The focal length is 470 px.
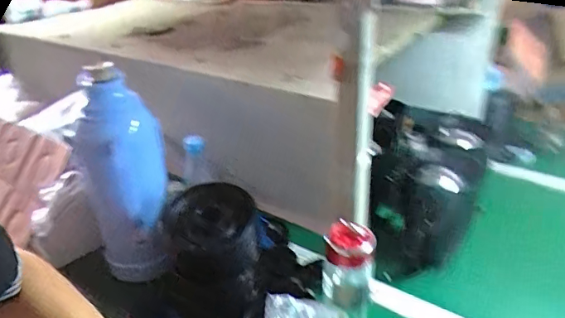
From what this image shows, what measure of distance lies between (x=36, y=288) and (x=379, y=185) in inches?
24.77

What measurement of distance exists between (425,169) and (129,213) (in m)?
0.503

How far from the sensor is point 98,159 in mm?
734

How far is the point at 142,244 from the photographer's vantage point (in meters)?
0.792

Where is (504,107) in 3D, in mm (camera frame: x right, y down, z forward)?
(554, -129, 1177)

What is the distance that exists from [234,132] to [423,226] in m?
0.405

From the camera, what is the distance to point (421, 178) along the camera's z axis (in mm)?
799

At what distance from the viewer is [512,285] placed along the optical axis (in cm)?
98.0

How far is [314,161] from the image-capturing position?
776 mm

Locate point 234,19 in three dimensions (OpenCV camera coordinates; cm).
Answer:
(-11.1, -32.6, 110.1)

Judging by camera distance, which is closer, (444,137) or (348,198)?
(348,198)

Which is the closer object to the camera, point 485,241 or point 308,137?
point 308,137

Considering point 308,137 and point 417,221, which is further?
point 417,221

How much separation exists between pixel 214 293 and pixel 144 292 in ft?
0.450

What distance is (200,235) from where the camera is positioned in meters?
0.683

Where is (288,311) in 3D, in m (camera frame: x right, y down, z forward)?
(0.008, 0.190, 0.587)

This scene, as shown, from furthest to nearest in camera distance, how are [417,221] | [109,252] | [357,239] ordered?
[417,221] → [109,252] → [357,239]

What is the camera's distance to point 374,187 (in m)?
0.913

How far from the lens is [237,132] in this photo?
3.044 ft

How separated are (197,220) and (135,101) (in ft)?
0.709

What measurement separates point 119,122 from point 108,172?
8.1cm

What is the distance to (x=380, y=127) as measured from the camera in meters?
0.893

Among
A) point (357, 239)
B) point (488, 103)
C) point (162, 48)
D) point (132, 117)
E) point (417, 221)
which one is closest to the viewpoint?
point (357, 239)
